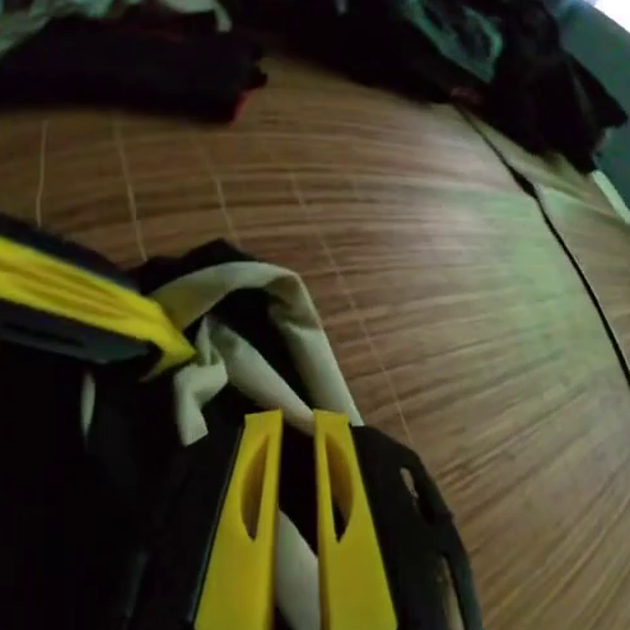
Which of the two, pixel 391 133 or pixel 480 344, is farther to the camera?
pixel 391 133

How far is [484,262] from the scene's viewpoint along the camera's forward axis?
346mm

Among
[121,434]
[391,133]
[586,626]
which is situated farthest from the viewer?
[391,133]

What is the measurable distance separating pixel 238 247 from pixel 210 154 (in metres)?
0.11

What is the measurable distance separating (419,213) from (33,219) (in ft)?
1.06

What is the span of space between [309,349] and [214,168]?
0.602 feet

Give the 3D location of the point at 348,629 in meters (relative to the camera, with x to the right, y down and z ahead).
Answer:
(0.007, 0.055, 0.045)

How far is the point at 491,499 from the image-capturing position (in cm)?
21.2

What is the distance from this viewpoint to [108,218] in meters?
0.22

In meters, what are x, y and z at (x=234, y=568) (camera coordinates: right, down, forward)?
(-0.017, 0.050, 0.057)

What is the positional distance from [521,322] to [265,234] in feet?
0.83

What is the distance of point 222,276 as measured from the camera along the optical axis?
6.88 inches

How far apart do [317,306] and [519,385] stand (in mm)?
192

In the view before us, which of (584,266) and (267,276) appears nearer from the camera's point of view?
(267,276)

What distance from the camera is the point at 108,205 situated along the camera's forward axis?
230 millimetres

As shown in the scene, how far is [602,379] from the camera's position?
347 mm

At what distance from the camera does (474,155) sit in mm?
483

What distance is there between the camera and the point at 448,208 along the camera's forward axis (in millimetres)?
373

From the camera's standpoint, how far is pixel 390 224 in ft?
1.04

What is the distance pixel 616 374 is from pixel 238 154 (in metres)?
0.50

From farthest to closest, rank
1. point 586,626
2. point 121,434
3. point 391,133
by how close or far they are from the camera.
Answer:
point 391,133, point 586,626, point 121,434

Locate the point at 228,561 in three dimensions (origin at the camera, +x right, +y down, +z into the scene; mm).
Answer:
(-18, 49, 58)

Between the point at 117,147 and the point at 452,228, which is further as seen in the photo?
the point at 452,228
